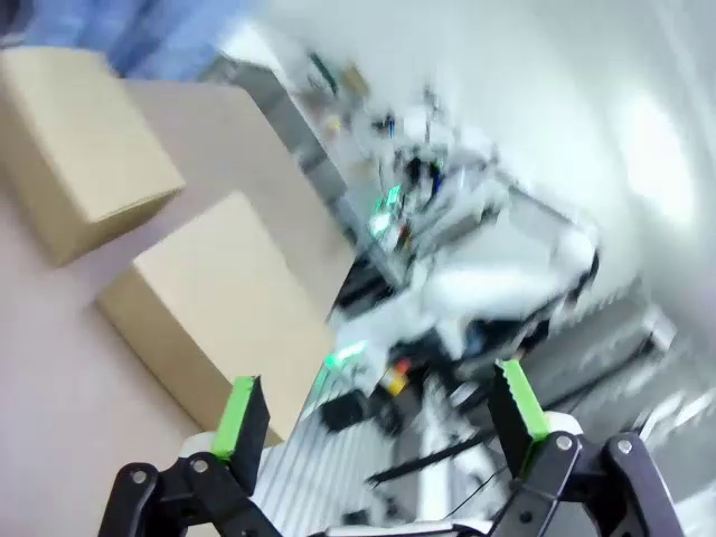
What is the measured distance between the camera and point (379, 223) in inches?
85.70

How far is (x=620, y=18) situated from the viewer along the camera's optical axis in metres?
1.960

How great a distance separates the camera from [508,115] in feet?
8.901

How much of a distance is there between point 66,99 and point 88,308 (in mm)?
225

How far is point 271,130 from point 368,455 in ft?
2.999

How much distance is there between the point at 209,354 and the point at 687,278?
11.350ft

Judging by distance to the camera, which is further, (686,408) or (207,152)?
(686,408)

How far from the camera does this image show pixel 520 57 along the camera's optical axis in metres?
2.497

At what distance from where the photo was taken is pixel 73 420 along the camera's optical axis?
0.282 m

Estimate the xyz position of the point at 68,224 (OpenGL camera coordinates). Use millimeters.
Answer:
(-271, 47, -311)

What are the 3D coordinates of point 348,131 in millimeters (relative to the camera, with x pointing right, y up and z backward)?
(-57, 876, -2385)

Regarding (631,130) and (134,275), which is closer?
(134,275)

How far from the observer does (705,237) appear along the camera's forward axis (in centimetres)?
223.0

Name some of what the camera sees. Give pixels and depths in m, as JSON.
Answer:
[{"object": "box", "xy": [224, 308], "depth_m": 0.414}]

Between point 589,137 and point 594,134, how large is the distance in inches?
1.91

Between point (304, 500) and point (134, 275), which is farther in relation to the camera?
point (304, 500)

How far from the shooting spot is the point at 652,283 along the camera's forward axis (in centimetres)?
268.1

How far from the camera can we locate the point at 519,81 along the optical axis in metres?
2.580
